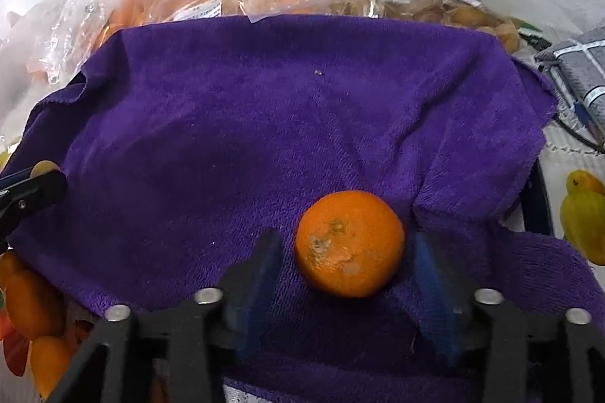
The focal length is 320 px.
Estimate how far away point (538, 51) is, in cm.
22.0
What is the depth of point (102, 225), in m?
0.138
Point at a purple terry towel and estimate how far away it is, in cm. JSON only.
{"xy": [194, 135], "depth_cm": 17.7}
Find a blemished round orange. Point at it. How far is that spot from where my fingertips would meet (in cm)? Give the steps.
Where the fingertips would meet: at (350, 243), depth ≈ 12.9 cm
Blemished round orange: at (348, 237), depth ≈ 10.5 cm
Forward = object depth − fingertip depth = 10.5 − 12.9 = -2.4 cm
Right of the fingertips ≈ -0.1 cm
Down from the fingertips ≈ -0.9 cm
Distance = √(forward² + right² + down²) = √((-2.4)² + (-0.1)² + (-0.9)²) = 2.6 cm
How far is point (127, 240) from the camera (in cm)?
13.4
